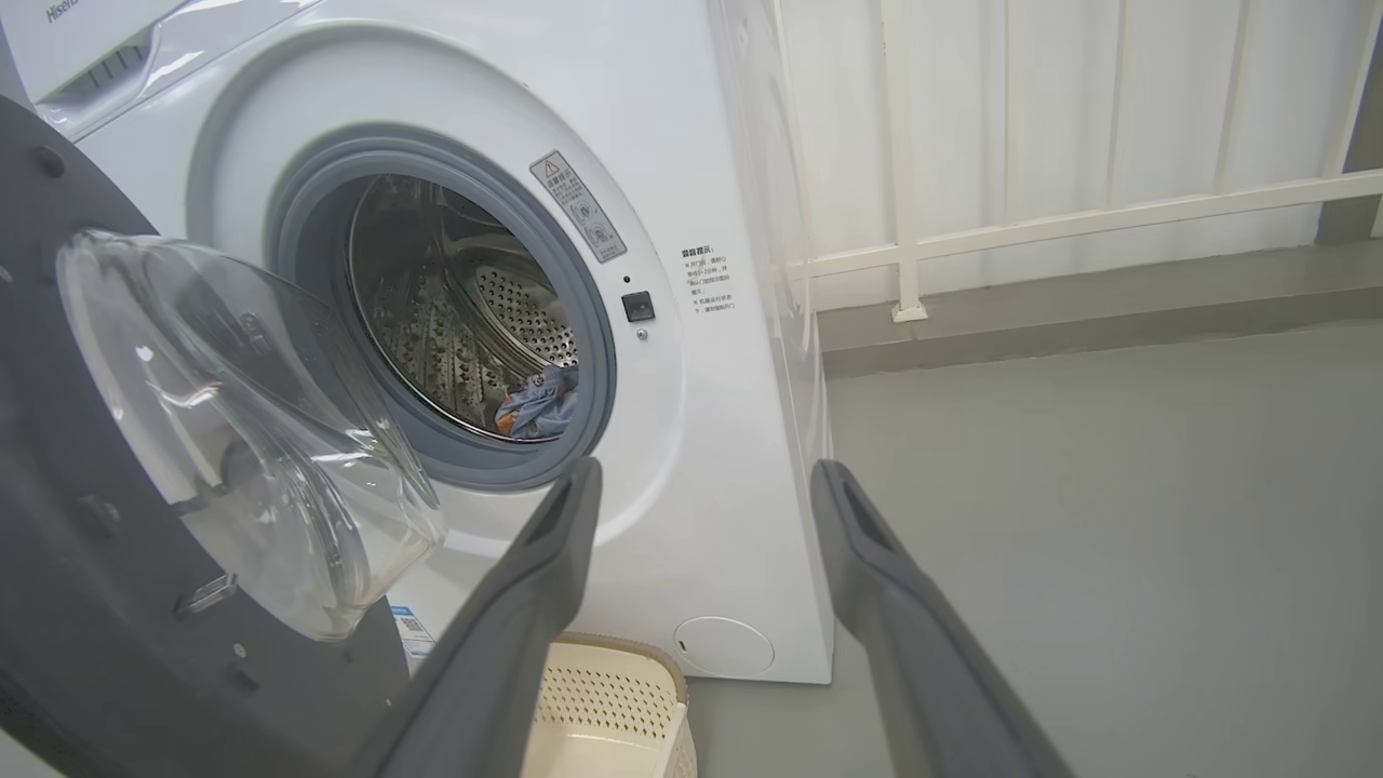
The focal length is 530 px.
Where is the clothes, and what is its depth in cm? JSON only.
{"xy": [540, 400], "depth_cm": 59.1}
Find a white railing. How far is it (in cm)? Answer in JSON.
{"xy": [1082, 222], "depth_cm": 106.6}
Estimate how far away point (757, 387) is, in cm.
40.0
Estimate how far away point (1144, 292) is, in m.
1.061
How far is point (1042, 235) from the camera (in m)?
1.103
